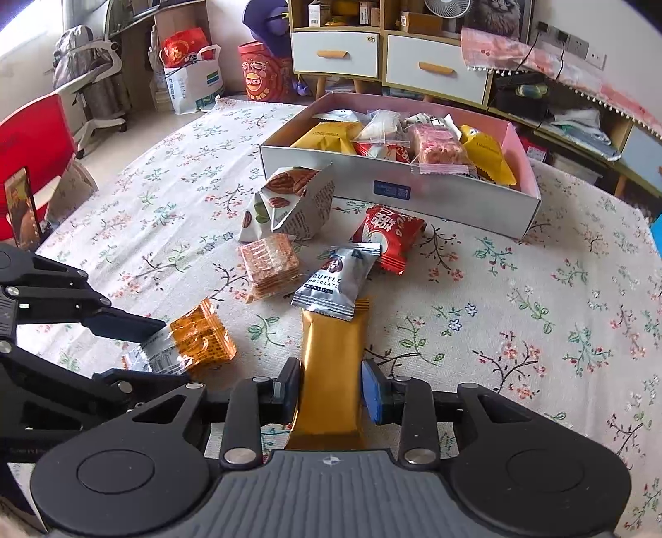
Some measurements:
Which is the far one, point (496,145) or the silver chocolate packet located at (337,282)? Don't guess: give "skip" if it isn't shown. -> Probably point (496,145).
Can the camera see the long gold bar right now? Return a boolean. -> True
Point to the grey snack box. Don't guess: give "skip" if it isn't shown. -> (455,207)
